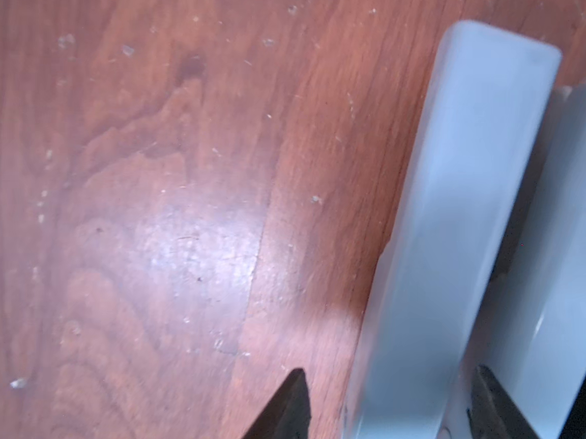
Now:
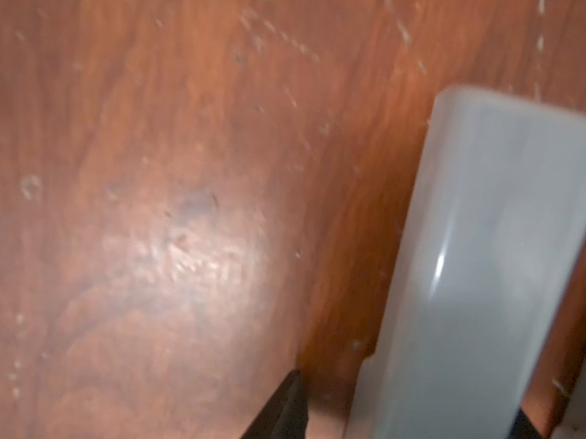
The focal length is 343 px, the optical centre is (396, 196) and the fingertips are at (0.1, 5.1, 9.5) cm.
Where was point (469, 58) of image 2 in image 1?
out of view
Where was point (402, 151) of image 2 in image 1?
[353, 32]
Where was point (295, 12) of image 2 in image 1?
out of view
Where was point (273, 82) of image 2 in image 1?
out of view
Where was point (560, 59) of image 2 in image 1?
out of view
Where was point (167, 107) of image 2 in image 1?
out of view
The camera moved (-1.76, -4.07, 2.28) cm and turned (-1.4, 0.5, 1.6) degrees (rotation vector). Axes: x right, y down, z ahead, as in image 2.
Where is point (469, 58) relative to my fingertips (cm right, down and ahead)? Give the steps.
In image 1: out of view, so can't triangulate
Depth by eye ~ 8.3 cm
Right of the camera ~ 1.8 cm
Down from the camera ~ -3.1 cm
From the fingertips = (right, down, depth) - fingertips = (1.8, -3.1, 8.3) - (0.1, 5.1, 9.5) = (1.7, -8.2, -1.2) cm
Between the fingers? no
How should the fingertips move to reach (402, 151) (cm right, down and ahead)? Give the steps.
In image 1: (353, 32)
Lens distortion: small
With the camera's turn undone = (353, 32) rotated by (1.4, -0.5, -1.6) degrees = (345, 23)
Parallax in y = 23 - 151 = -128 px
Pixels from centre = 23 - 196 = -173 px
Depth = (focal length * move down - pixels from centre * move ahead) / parallax = (343 * (-4.07) - (-173) * 2.28) / (-128) = (-1396.01 - (-394.44)) / (-128) = -1001.57 / (-128) = 7.8 cm
Right of the camera = (x - centre x) * depth / focal length = (402 - 396) * 7.8 / 343 = 0.1 cm
Down from the camera = (y - centre y) * depth / focal length = (151 - 196) * 7.8 / 343 = -1.0 cm
From the fingertips = (right, down, depth) - fingertips = (0.1, -1.0, 7.8) - (0.1, 5.1, 9.5) = (0.0, -6.1, -1.7) cm
Between the fingers? no
